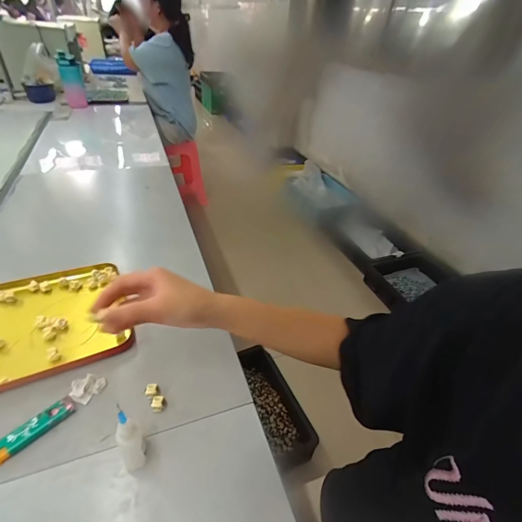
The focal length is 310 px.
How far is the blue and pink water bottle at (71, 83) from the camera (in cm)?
139.9
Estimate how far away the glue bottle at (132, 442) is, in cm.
30.8
